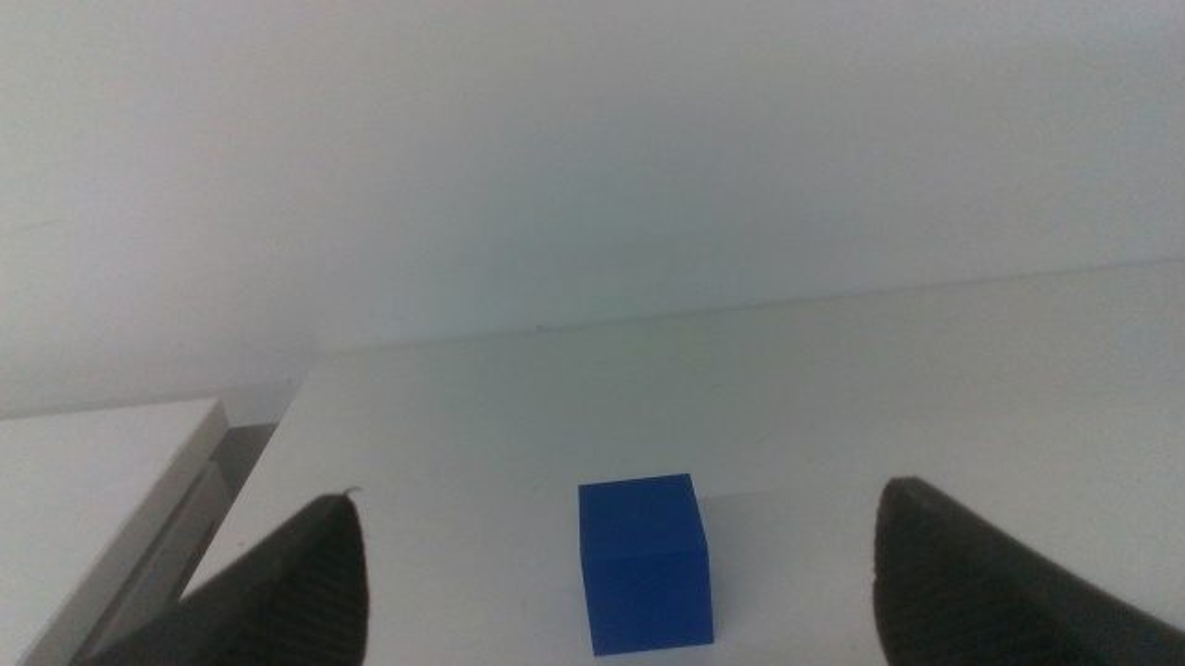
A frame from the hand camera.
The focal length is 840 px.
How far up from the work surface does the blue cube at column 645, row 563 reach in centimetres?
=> 5.6
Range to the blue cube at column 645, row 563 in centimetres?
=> 31.9
